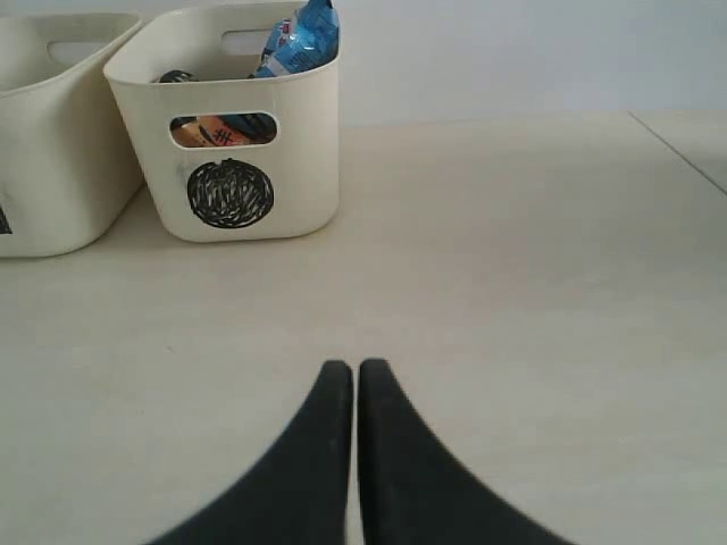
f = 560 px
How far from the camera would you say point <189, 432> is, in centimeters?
About 32.6 centimeters
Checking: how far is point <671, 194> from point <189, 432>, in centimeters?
About 46.4 centimeters
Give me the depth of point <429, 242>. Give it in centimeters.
About 47.6 centimeters
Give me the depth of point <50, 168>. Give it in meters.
About 0.426 meters
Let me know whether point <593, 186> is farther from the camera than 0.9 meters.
Nope
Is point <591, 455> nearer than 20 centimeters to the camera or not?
Nope
